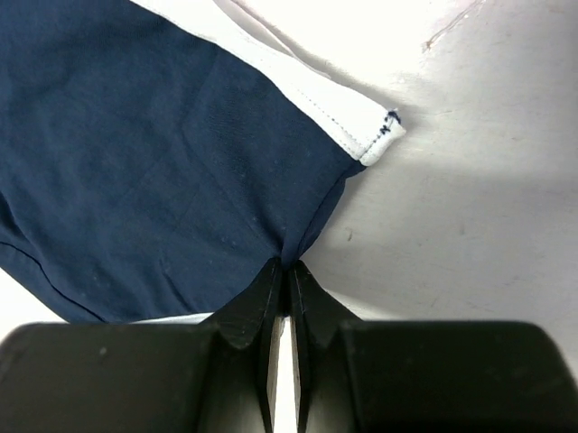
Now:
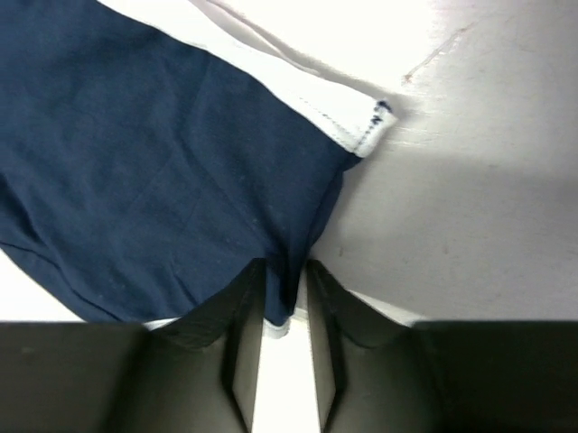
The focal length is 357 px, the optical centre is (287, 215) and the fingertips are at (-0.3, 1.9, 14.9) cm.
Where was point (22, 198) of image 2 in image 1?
[2, 189]
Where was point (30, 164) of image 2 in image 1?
[15, 152]
